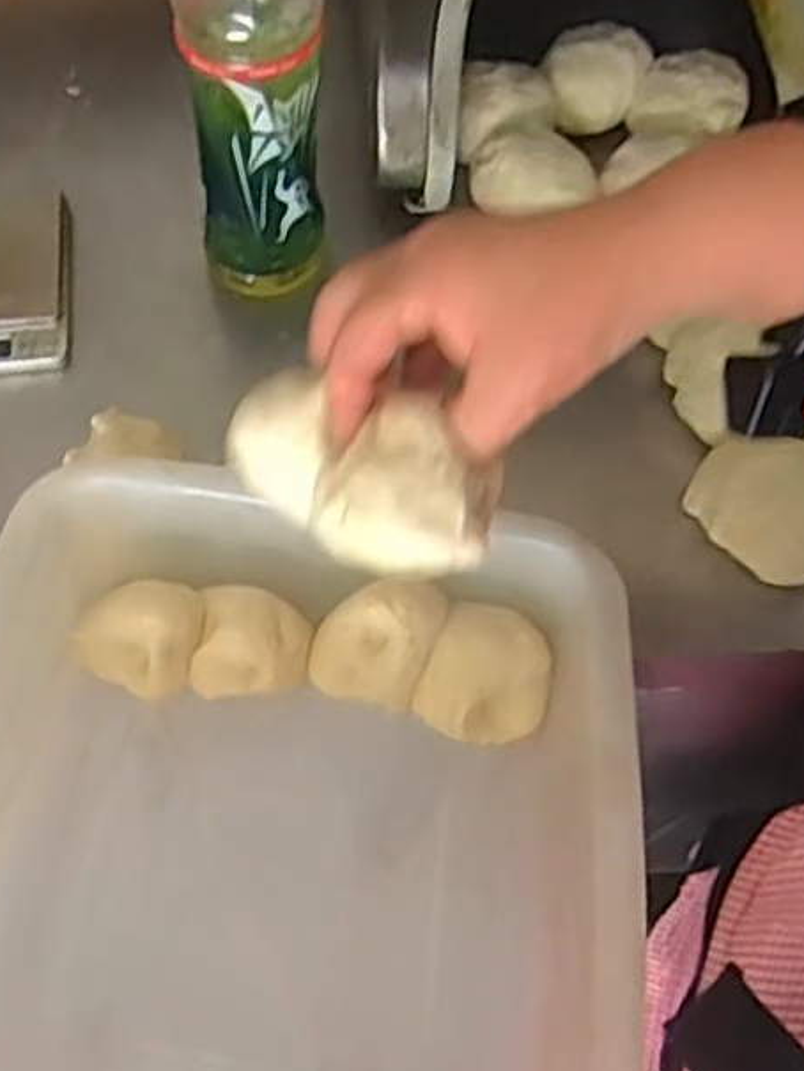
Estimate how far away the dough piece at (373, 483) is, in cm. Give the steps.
Edge pixels: (229, 467), (501, 467)
Actual span: about 9.7 cm
Span in pixels = 501 - 229 = 272 px
Focal length: about 1070 px
Depth = focal length * actual span / span in pixels = 1070 * 9.7 / 272 = 38.2 cm
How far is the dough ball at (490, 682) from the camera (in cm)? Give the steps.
Edge pixels: (484, 603), (484, 746)
Actual span: about 6.5 cm
Span in pixels = 746 - 603 = 143 px
Depth = focal length * actual span / span in pixels = 1070 * 6.5 / 143 = 48.6 cm
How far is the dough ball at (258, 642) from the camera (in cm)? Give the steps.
Edge pixels: (193, 651), (309, 651)
Actual span: about 5.5 cm
Span in pixels = 309 - 193 = 116 px
Depth = focal length * actual span / span in pixels = 1070 * 5.5 / 116 = 50.7 cm
